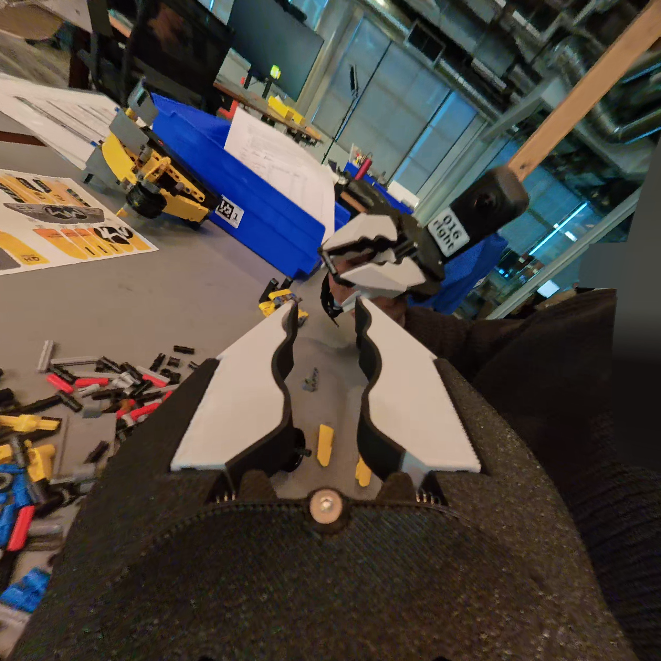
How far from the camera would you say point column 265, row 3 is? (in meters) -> 4.052
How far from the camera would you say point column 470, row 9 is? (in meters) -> 3.391
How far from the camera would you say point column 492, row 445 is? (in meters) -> 0.067
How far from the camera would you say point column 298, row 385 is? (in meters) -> 0.287
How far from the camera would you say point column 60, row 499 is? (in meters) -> 0.133
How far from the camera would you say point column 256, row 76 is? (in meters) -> 4.572
